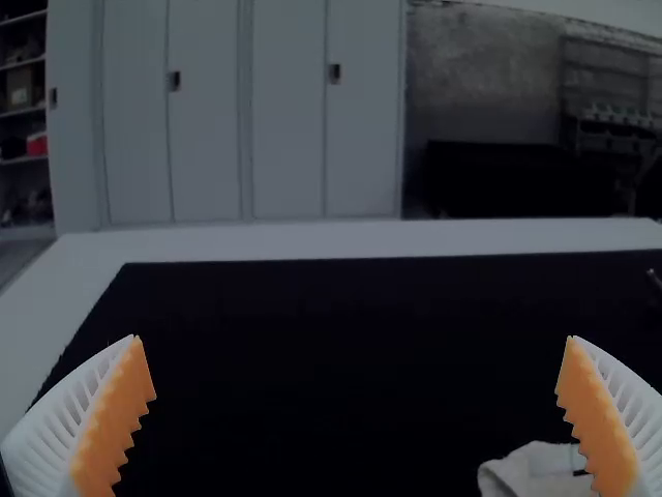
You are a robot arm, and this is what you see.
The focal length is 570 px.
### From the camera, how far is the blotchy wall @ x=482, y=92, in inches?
Roughly 155.8 in

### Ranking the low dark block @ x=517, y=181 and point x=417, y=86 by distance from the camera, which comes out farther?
Point x=417, y=86

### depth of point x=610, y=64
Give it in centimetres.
Roughly 394.4 cm

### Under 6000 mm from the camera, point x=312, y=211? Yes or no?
Yes

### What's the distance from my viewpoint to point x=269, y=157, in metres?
Roughly 3.487 m

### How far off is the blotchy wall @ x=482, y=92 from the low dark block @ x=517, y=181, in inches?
Roughly 42.5 in

